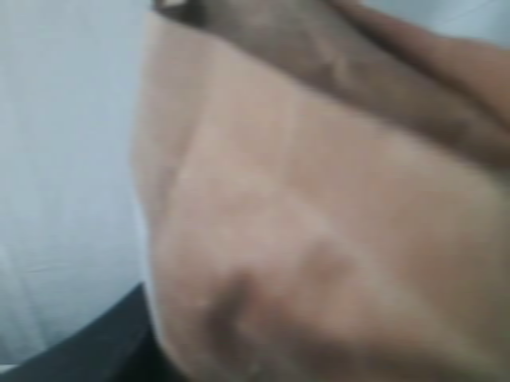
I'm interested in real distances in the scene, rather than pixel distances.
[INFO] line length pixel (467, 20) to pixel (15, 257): 68.2cm
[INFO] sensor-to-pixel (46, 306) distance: 62.7cm
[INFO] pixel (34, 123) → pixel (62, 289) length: 26.1cm
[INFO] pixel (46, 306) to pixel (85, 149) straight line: 28.2cm
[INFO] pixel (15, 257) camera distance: 59.7cm
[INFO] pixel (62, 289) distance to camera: 61.2cm
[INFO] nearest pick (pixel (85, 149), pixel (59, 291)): pixel (85, 149)
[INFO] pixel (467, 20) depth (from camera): 43.4cm
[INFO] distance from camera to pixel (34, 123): 52.6cm
